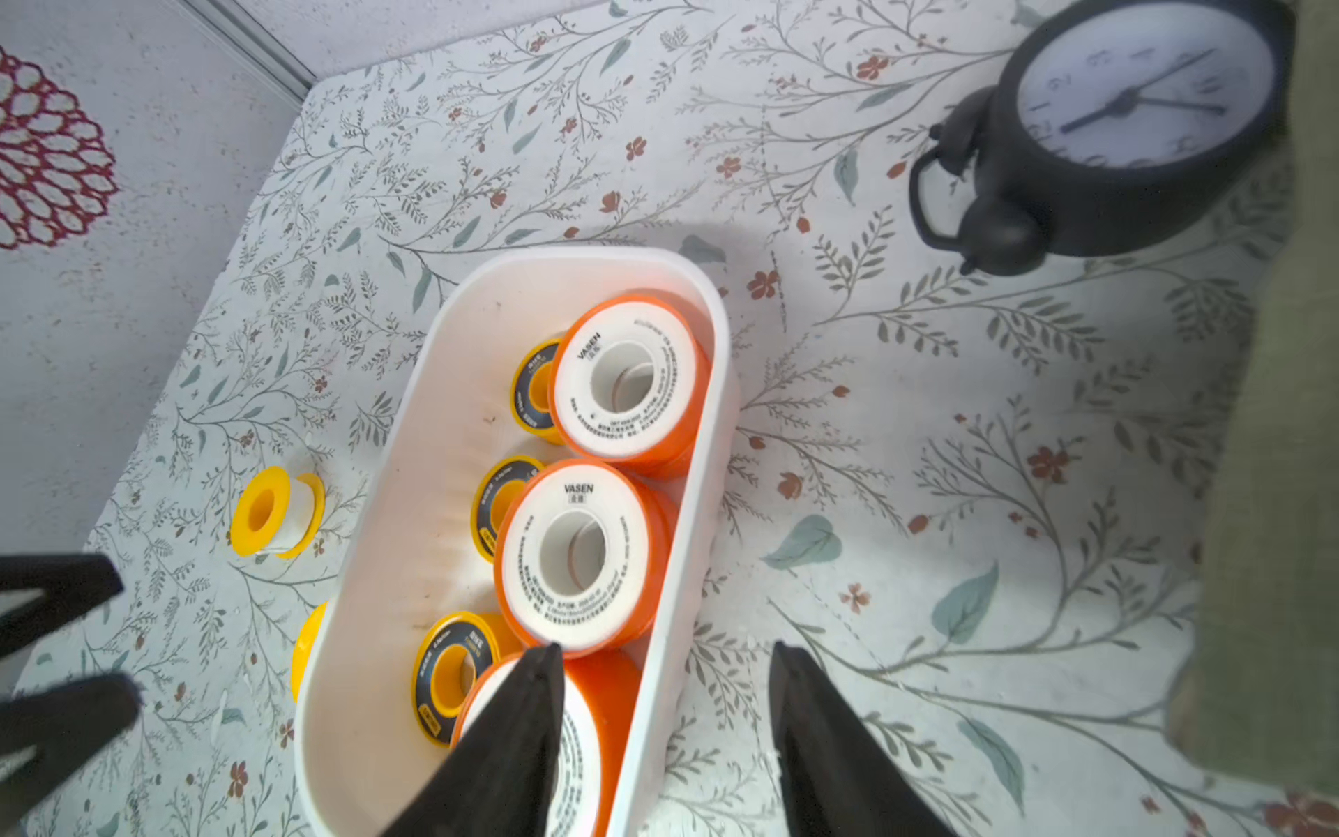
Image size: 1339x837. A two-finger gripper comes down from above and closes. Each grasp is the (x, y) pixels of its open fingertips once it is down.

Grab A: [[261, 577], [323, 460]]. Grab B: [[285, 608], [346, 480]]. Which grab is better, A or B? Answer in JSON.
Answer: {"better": "A", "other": "misses"}

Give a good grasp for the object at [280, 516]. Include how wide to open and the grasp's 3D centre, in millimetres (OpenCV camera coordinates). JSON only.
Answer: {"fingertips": [[270, 573], [306, 458]], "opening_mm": 78, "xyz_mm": [-273, 71, 342]}

